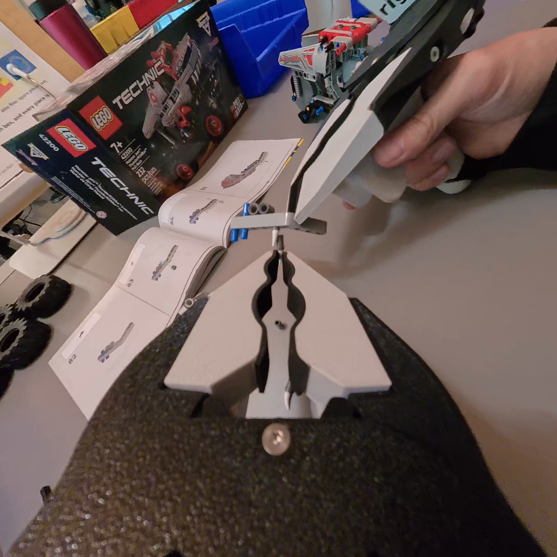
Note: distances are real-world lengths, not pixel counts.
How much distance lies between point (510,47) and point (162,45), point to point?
13.9 inches
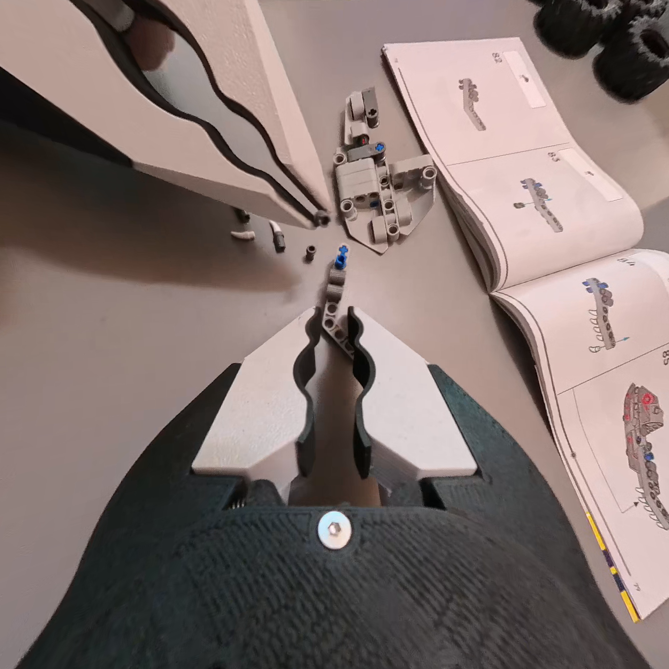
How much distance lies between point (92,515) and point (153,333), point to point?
3.2 inches
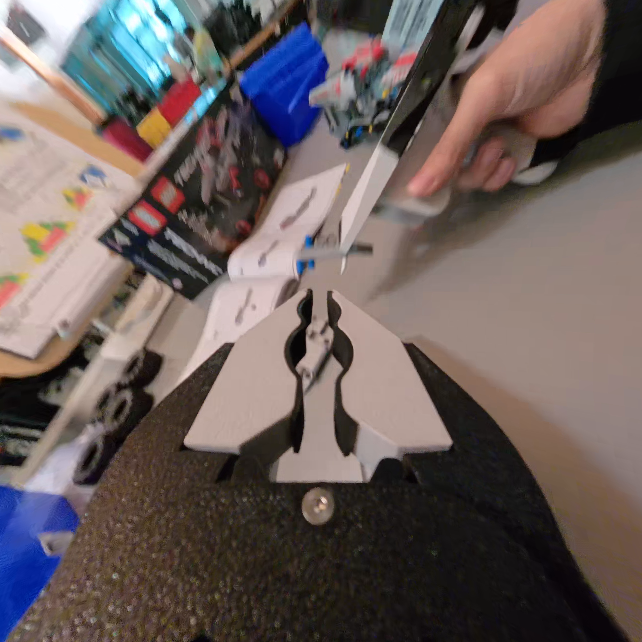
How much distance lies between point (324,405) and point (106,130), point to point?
24.3 inches
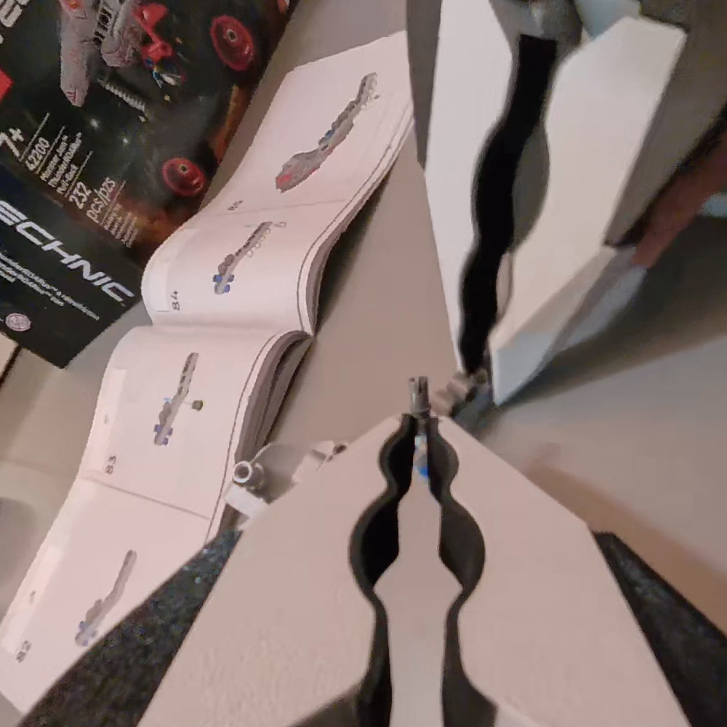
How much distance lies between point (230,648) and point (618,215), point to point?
4.7 inches
